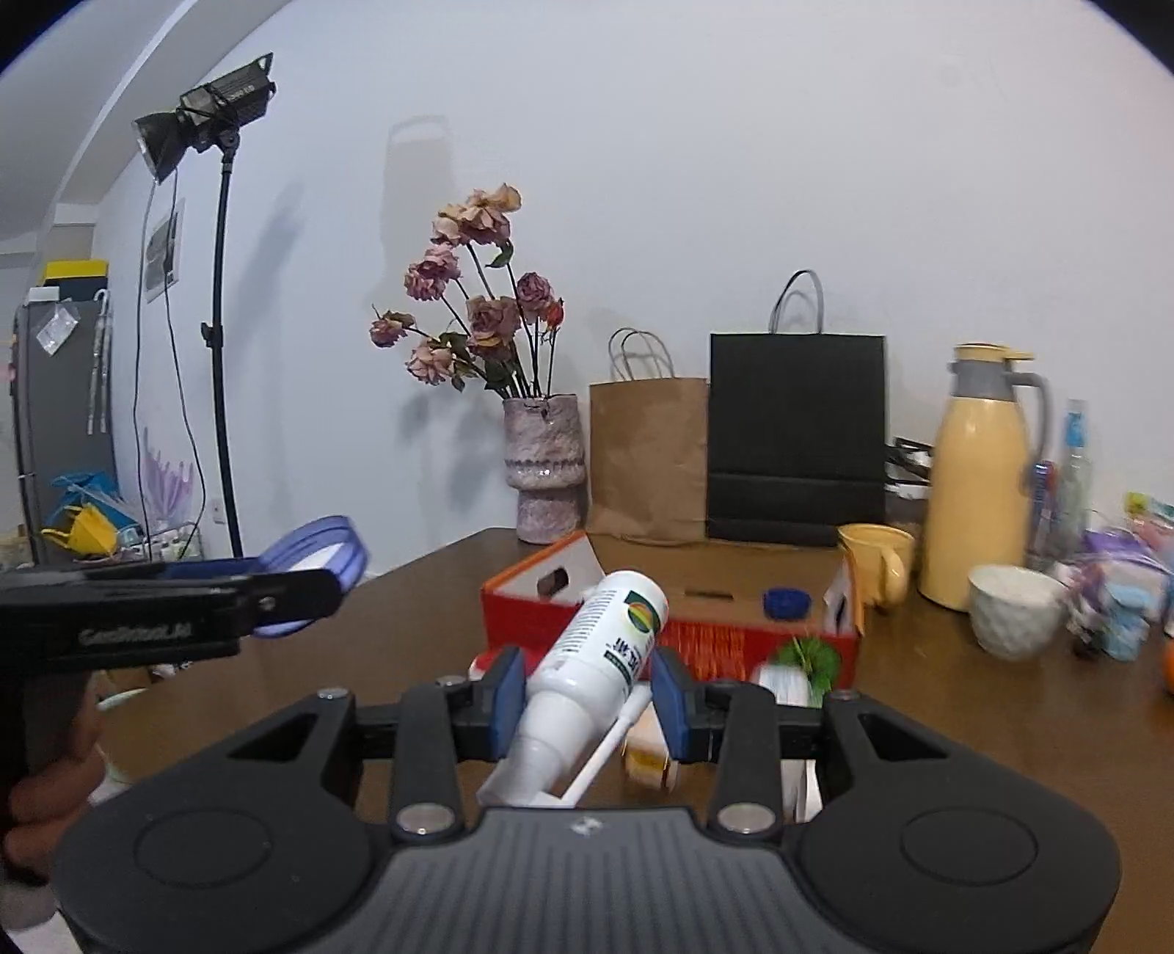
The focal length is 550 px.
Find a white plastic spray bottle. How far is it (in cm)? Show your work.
Position in the image: (580, 684)
Edge pixels: (535, 670), (612, 723)
Size in pixels = sqrt((612 - 535)^2 + (723 - 670)^2) = 93 px
Real size: about 2.4 cm
Distance = focal length * real size / size in pixels = 550 * 2.4 / 93 = 14.2 cm
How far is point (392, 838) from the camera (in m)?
0.052
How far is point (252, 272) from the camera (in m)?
1.216
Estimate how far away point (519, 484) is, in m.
0.870
